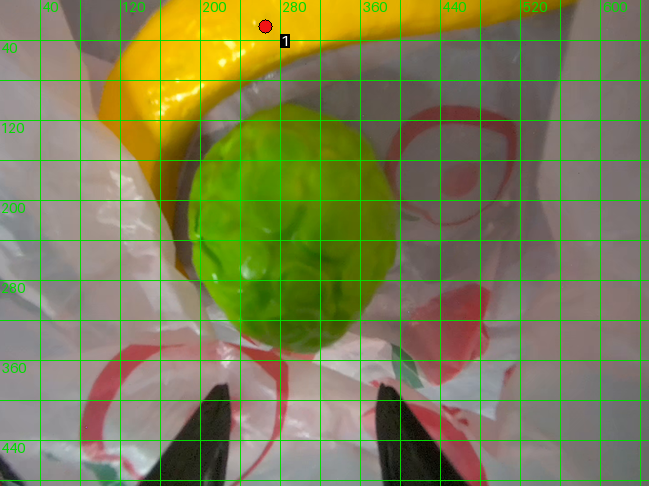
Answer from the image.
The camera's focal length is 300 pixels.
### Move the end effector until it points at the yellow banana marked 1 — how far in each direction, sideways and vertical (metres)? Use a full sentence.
The in-plane displacement between the gripper axis and the yellow banana marked 1 amounts to 0.01 m to the left and 0.10 m up.

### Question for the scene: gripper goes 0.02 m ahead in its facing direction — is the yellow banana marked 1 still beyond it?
Yes.

